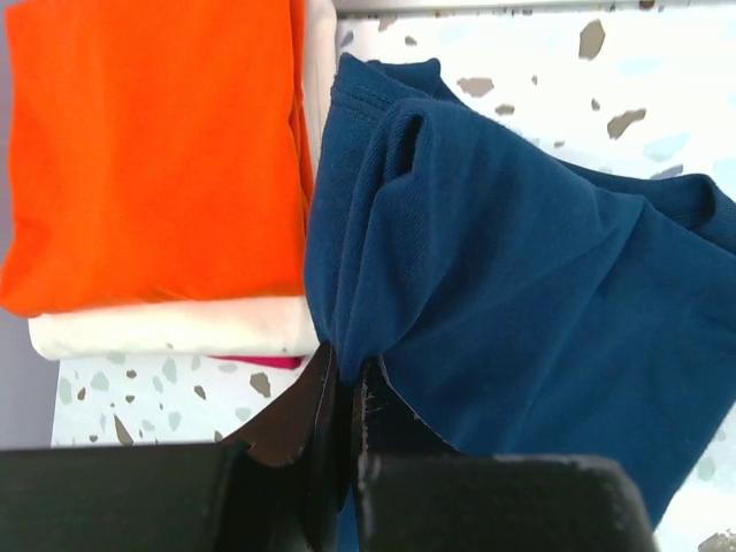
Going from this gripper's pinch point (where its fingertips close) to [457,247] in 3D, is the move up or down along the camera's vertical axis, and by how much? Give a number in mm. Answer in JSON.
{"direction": "up", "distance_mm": 35}

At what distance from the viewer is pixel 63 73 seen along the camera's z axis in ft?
0.891

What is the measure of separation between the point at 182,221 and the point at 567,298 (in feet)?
0.630

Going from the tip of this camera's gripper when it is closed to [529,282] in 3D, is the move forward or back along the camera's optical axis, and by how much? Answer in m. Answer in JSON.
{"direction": "forward", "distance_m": 0.023}

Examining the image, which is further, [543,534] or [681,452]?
[681,452]

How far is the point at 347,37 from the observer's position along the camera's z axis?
282mm

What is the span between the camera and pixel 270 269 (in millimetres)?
232

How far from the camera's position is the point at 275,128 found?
0.231 meters

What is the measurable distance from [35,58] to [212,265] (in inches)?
7.74

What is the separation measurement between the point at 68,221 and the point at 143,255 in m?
0.069

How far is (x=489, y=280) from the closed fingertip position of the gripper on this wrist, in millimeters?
56

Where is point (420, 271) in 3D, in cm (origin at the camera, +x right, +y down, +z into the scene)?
(1.4, -0.2, 13.8)

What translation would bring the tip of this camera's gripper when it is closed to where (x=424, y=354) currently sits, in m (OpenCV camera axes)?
(0.026, 0.002, 0.012)

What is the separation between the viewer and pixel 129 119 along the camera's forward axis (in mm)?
247

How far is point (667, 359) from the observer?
0.690 feet

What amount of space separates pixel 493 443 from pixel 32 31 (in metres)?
0.368

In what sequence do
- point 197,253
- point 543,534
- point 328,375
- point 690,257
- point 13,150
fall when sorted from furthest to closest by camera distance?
point 13,150
point 197,253
point 690,257
point 328,375
point 543,534

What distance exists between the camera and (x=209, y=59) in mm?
234

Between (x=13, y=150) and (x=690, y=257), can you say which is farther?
(x=13, y=150)

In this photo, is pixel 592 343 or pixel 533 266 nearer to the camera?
pixel 533 266

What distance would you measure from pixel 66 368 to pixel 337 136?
0.391 meters

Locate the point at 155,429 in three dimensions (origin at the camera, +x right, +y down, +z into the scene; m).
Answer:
(-0.173, 0.118, 0.351)

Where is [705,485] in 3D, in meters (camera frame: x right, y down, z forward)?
(0.159, 0.099, 0.214)

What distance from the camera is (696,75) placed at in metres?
0.213

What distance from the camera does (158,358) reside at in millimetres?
349

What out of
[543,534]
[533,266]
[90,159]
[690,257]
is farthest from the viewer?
[90,159]

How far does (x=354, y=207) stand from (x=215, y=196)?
131 millimetres
